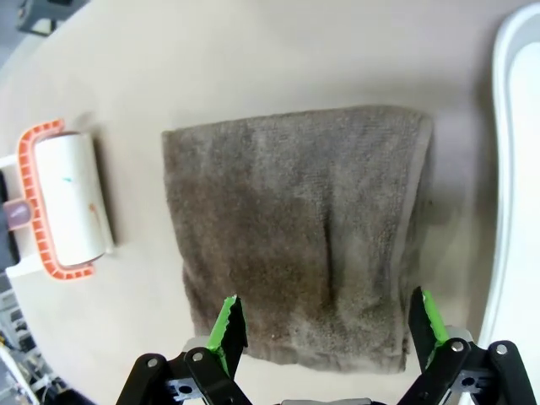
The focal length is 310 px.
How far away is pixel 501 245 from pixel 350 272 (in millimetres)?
86

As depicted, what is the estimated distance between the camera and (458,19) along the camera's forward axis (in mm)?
115

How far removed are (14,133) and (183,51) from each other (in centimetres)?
33.7

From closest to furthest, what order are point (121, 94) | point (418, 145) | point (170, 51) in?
point (418, 145), point (170, 51), point (121, 94)

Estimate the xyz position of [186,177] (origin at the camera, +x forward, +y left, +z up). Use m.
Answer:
(0.186, 0.049, 0.021)

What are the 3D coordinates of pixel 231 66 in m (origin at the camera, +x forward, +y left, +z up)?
(0.175, 0.021, 0.090)

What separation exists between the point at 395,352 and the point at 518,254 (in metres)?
0.090

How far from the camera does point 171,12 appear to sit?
0.599ft

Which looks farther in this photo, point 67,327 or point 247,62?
point 67,327

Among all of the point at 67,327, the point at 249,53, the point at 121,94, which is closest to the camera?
the point at 249,53

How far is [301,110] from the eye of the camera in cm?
16.4

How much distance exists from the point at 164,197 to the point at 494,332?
0.247 meters

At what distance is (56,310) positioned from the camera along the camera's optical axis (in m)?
0.382

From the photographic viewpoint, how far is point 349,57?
14.6 cm

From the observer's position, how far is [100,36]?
8.50 inches

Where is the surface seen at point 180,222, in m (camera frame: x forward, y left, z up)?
(0.195, 0.056, -0.007)

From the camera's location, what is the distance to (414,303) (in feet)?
0.405

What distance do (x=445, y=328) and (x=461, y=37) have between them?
13.9 centimetres

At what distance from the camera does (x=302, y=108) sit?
164 mm

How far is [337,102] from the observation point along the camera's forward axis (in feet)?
0.510

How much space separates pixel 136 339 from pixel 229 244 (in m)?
0.194

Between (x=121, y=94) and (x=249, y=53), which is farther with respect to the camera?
(x=121, y=94)
